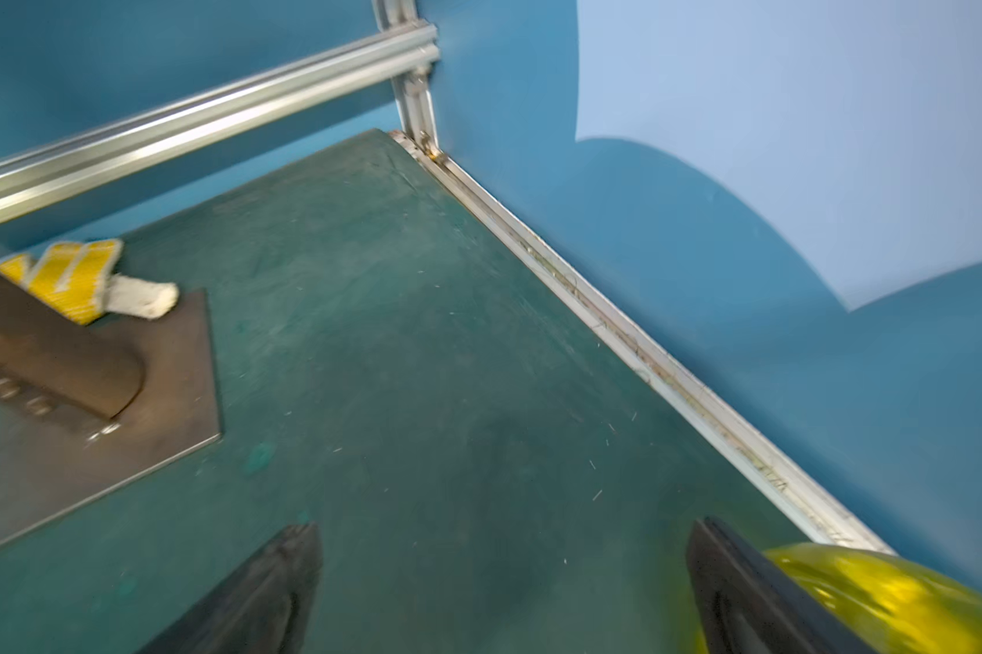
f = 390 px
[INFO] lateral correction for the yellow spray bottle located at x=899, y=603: right by 130 millimetres
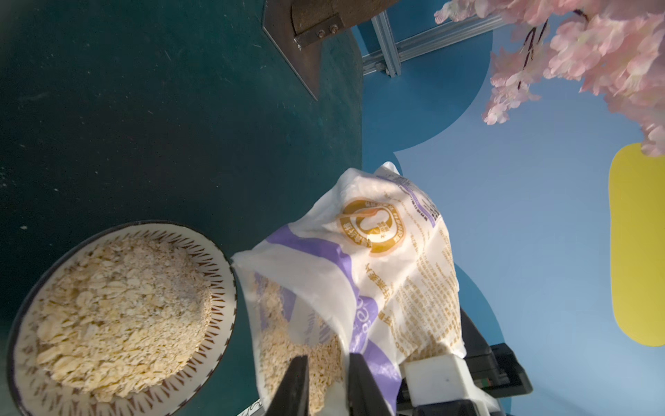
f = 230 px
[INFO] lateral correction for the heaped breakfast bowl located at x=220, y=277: left by 85 millimetres
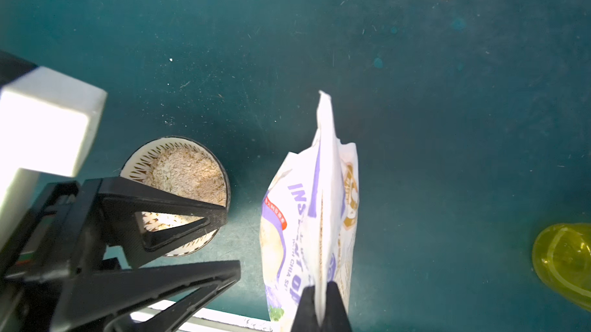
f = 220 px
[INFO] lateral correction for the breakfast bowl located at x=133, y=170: left by 188 millimetres
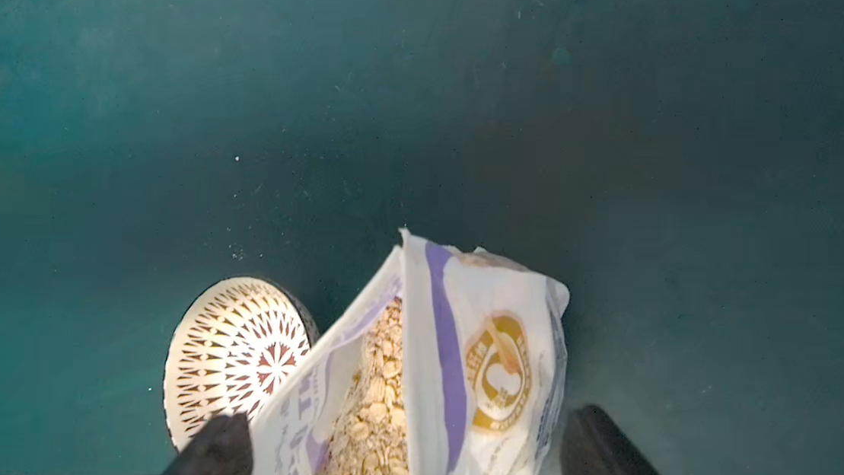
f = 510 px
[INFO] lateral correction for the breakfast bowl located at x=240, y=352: left by 108 millimetres
